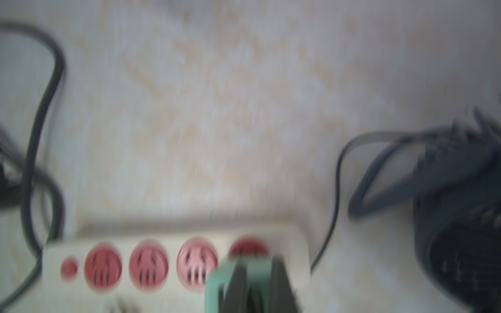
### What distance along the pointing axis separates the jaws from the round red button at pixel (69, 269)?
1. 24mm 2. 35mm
2

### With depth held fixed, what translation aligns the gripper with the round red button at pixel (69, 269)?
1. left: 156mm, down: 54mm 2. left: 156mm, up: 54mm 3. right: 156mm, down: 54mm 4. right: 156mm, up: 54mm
1

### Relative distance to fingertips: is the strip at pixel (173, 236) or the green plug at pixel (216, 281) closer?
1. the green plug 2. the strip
1

